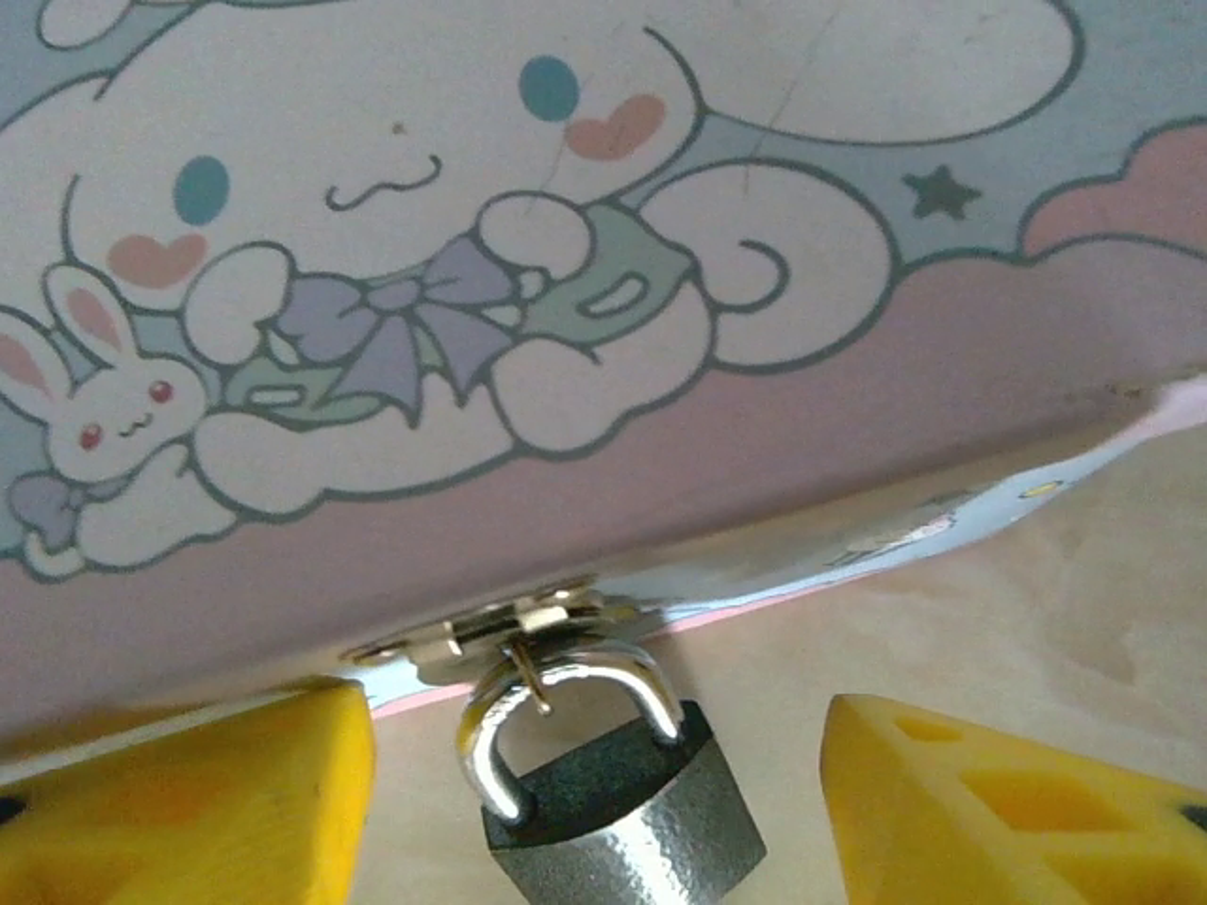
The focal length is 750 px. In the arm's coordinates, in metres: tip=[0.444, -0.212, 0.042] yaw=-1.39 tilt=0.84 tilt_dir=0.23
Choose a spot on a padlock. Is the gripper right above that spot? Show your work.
Padlock: pixel (632, 821)
Going straight down, the gripper lands at: (602, 732)
Error right in the picture ≈ 0.005 m
Error up in the picture ≈ -0.011 m
Picture right, in the arm's axes = (cos(yaw), sin(yaw)) = (cos(-1.39), sin(-1.39)) = (0.180, -0.984)
Picture up, in the arm's axes = (-sin(yaw), cos(yaw)) = (0.984, 0.180)
Move = error right × picture right + error up × picture up = 0.005 × (0.180, -0.984) + (-0.011) × (0.984, 0.180) = (-0.010, -0.007) m
Goal = tip + move = (0.444, -0.212) + (-0.010, -0.007) = (0.434, -0.219) m
Distance to move = √((-0.010)² + (-0.007)²) = 0.012 m
Lined up (within 0.02 m)? 0.012 < 0.02, so yes
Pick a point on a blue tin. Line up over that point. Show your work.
Blue tin: pixel (566, 283)
Going straight down, the gripper lands at: (602, 732)
Error right in the picture ≈ 0.000 m
Error up in the picture ≈ 0.035 m
Picture right, in the arm's axes = (cos(yaw), sin(yaw)) = (cos(-1.39), sin(-1.39)) = (0.180, -0.984)
Picture up, in the arm's axes = (-sin(yaw), cos(yaw)) = (0.984, 0.180)
Move = error right × picture right + error up × picture up = 0.000 × (0.180, -0.984) + 0.035 × (0.984, 0.180) = (0.034, 0.006) m
Goal = tip + move = (0.444, -0.212) + (0.034, 0.006) = (0.478, -0.206) m
Distance to move = √(0.034² + 0.006²) = 0.035 m
Lined up to begin with (within 0.02 m)? 0.035 ≥ 0.02, so no
